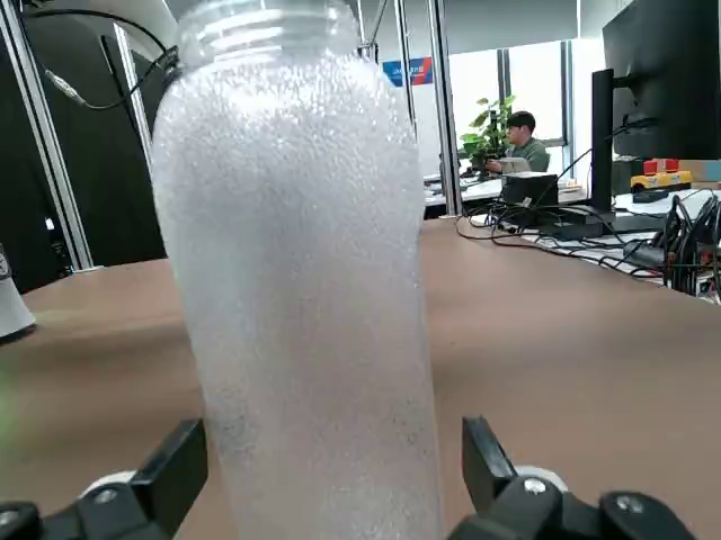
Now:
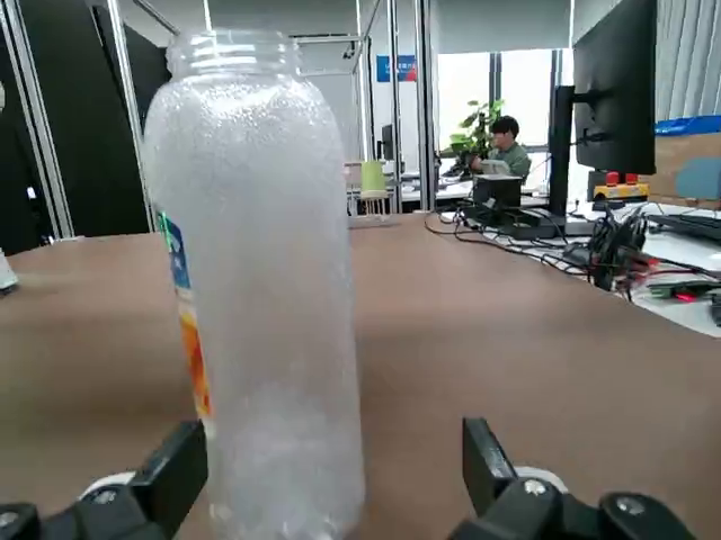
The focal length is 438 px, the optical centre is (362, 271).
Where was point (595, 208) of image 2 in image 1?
[636, 200]
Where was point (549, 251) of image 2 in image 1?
[605, 252]
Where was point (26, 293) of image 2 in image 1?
[44, 331]
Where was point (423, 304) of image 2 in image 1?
[479, 323]
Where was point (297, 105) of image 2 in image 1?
moved
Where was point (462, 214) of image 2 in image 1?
[494, 216]
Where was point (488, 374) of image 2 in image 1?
[588, 413]
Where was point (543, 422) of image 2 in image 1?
[690, 486]
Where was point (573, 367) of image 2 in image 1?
[695, 400]
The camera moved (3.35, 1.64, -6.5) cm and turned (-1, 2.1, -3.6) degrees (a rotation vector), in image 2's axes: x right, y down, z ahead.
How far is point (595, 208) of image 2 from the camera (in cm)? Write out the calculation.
In image 1: (636, 200)
Lens distortion: small
With the camera's turn undone = (636, 200) rotated by (1, -2.1, 3.6) degrees = (619, 210)
Parallax in x = 619 - 595 = 24 px
Pixels from centre = 619 - 362 = 257 px
Depth = (focal length × move right - pixels from centre × move ahead) / parallax = (438 × 3.35 - 257 × (-6.5)) / 24 = (1467.3 - (-1670.5)) / 24 = 3137.8 / 24 = 130.7 cm
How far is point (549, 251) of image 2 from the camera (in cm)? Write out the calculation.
In image 1: (605, 252)
Lens distortion: small
With the camera's turn undone = (605, 252) rotated by (1, -2.1, 3.6) degrees = (585, 259)
Parallax in x = 585 - 549 = 36 px
Pixels from centre = 585 - 362 = 223 px
Depth = (focal length × move right - pixels from centre × move ahead) / parallax = (438 × 3.35 - 223 × (-6.5)) / 36 = (1467.3 - (-1449.5)) / 36 = 2916.8 / 36 = 81.0 cm
